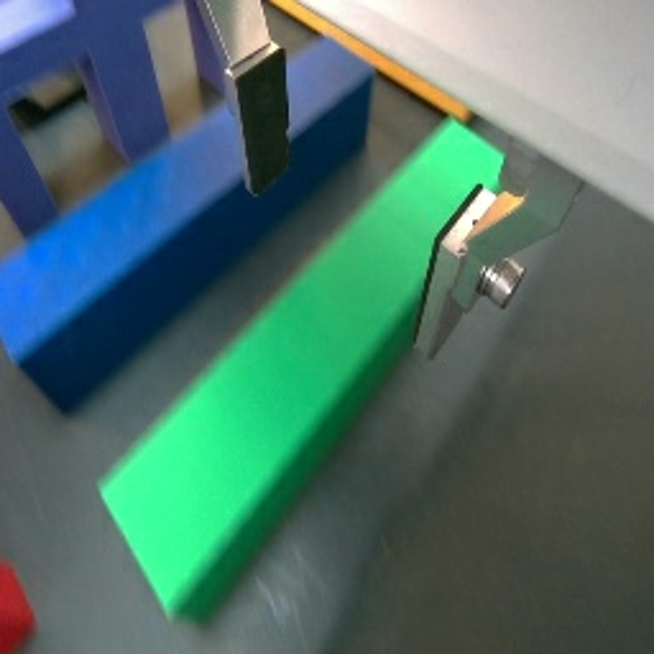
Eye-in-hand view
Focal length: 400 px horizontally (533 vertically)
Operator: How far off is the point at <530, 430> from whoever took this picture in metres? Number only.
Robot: 0.138
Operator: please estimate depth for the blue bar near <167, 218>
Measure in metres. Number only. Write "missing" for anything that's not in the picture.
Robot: 0.169
